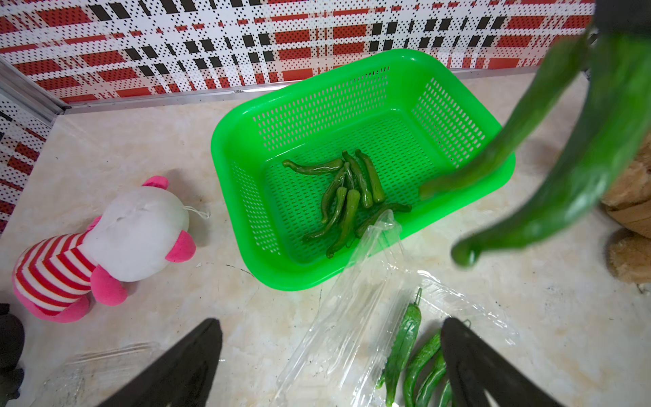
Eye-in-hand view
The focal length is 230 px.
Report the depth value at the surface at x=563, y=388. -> 0.282 m
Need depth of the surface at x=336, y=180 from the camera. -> 0.371 m
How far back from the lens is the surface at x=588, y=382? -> 0.284 m
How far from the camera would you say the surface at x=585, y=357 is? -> 0.294 m
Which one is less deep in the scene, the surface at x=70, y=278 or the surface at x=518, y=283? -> the surface at x=70, y=278
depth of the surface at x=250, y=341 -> 0.306 m
